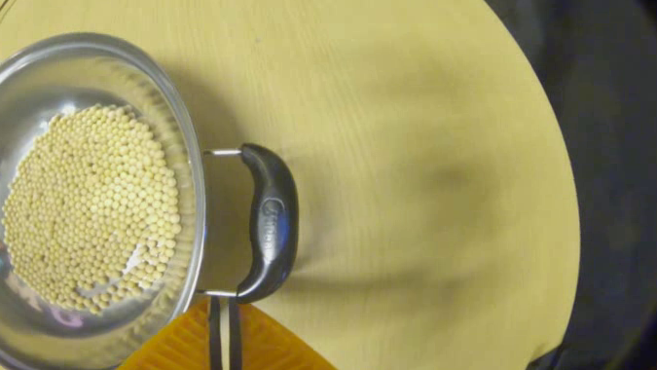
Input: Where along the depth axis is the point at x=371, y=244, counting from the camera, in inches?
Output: Roughly 8.3 in.
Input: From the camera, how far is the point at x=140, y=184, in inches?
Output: Roughly 7.5 in.
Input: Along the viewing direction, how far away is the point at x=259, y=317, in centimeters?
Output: Roughly 12.1 cm.
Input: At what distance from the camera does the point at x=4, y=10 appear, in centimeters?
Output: Roughly 22.2 cm.
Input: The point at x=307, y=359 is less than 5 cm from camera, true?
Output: Nope.
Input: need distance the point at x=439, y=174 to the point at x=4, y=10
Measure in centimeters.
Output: Roughly 68.1 cm.
